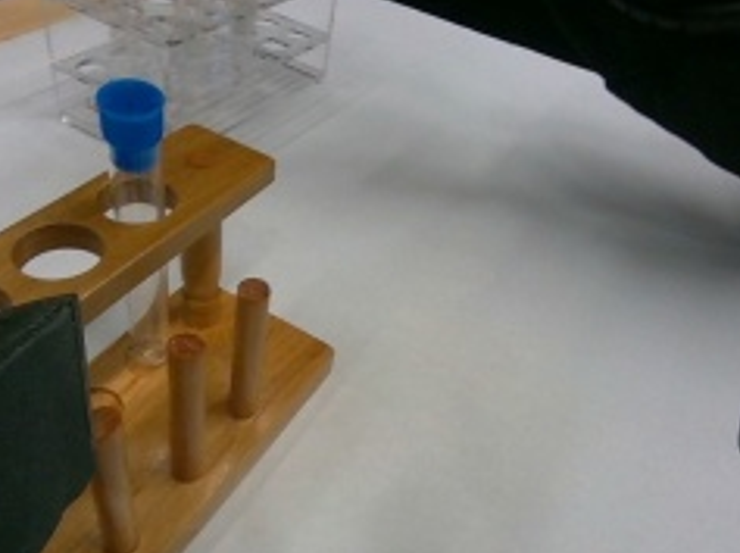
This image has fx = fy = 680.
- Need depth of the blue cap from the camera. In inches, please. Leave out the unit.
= 6.6
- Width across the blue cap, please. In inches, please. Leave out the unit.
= 0.6
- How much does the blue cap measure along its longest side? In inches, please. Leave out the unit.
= 0.9
